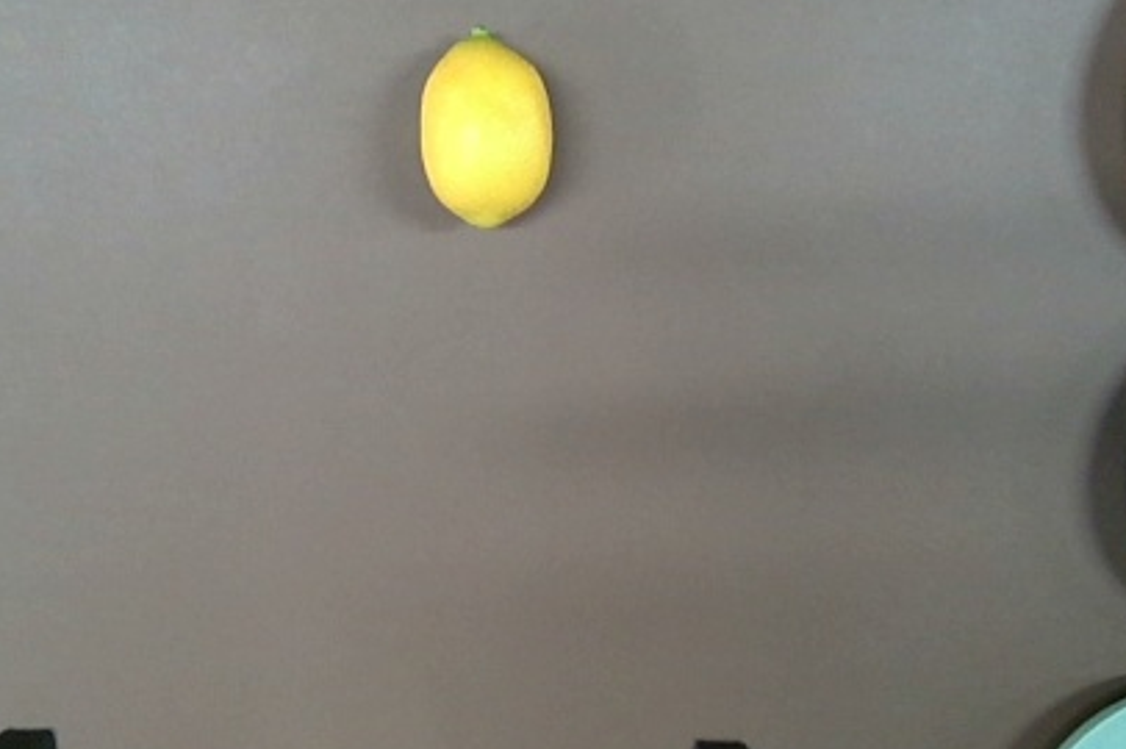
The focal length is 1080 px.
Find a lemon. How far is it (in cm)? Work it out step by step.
Position in the image: (486, 112)
Edge pixels: (486, 31), (486, 226)
Size in the image = 226 - 31 = 195 px
Actual size ~ 9.1 cm
Depth = focal length * actual size / size in the image = 1080 * 9.1 / 195 = 50.4 cm
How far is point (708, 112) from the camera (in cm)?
54.5
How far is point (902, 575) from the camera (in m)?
0.599
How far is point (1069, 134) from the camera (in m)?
0.549
